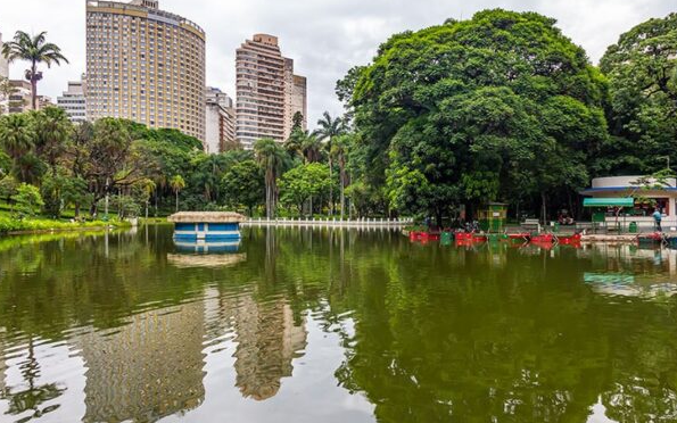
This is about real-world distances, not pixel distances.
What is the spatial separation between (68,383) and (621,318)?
9677 millimetres

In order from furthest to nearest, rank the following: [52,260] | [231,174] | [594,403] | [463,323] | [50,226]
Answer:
[231,174]
[50,226]
[52,260]
[463,323]
[594,403]

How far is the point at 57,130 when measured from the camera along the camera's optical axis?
49.1 metres

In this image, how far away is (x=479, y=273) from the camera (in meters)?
16.0

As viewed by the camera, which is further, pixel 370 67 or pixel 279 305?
pixel 370 67

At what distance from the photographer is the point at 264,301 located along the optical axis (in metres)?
11.5

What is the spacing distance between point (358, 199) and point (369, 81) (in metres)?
29.7

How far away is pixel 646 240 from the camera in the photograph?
28.2 m

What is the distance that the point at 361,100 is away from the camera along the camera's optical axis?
36.5 meters

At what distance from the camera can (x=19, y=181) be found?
4684cm

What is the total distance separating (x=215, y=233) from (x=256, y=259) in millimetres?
10702

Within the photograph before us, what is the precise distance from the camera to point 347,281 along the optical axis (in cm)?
1465

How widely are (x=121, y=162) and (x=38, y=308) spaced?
157ft

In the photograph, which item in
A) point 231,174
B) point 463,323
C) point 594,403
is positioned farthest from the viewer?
point 231,174

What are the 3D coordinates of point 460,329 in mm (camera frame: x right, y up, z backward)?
(2238, -2163, -8735)

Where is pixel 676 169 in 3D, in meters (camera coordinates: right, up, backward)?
(29.14, 3.58, -40.68)

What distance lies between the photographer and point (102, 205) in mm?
63401

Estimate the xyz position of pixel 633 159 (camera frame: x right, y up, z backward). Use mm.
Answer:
(24178, 4246, -38783)

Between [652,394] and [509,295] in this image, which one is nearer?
[652,394]

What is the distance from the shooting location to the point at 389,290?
42.3 feet

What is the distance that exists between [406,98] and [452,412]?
2988 centimetres

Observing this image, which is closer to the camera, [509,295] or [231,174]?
[509,295]

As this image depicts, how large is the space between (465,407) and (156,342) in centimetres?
521
